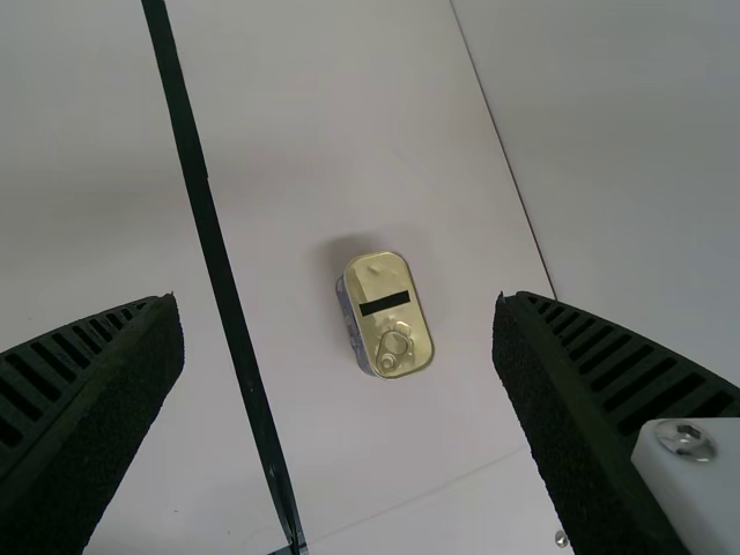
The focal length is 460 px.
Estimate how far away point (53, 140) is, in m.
0.36
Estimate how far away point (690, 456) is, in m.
0.06
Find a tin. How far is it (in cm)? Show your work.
Pixel: (391, 312)
Endpoints: (363, 254), (403, 376)
Span in the image = √((403 - 363)² + (376 - 254)²) = 128 px
Actual span ≈ 10.1 cm
Depth = focal length × actual span / span in the image = 460 × 10.1 / 128 = 36.3 cm
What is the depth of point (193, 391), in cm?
35.3
